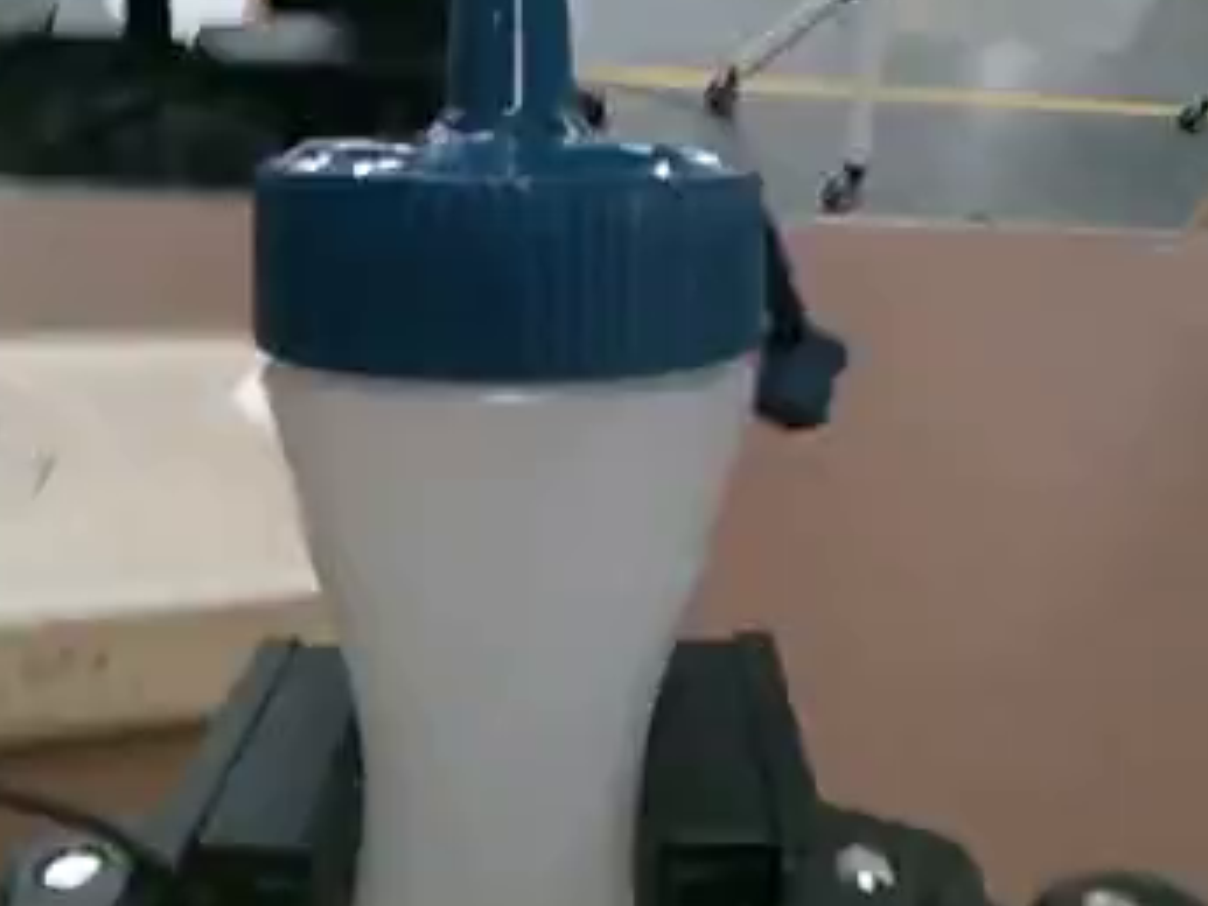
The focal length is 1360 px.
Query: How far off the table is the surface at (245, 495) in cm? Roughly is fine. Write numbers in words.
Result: Seven centimetres.
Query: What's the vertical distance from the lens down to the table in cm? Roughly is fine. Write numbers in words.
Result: Thirty-four centimetres.
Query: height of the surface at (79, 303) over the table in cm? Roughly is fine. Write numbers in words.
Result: Zero centimetres.
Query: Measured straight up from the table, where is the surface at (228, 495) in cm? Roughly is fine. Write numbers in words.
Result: Six centimetres.
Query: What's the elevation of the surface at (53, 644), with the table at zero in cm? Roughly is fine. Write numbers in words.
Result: Five centimetres.
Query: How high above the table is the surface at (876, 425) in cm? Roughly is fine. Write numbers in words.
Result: Zero centimetres.
